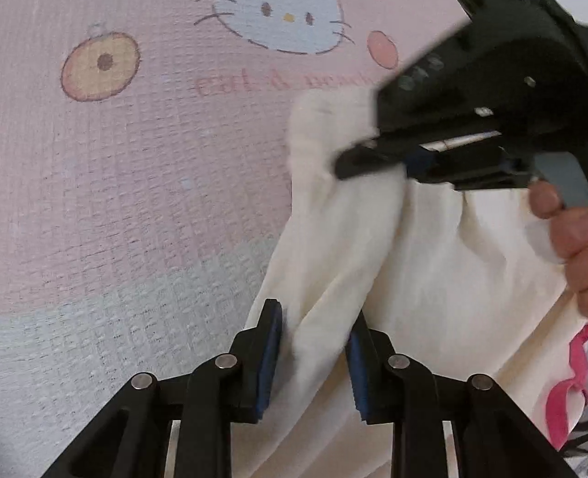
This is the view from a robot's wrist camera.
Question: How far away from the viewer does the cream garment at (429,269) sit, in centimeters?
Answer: 14.4

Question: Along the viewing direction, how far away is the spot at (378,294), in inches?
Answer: 5.2

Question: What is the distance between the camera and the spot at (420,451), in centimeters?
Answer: 4.0

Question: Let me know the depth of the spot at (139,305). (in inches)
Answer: 4.4

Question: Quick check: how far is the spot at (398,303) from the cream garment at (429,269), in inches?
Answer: 1.1

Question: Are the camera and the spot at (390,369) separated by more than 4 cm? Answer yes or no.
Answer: Yes.

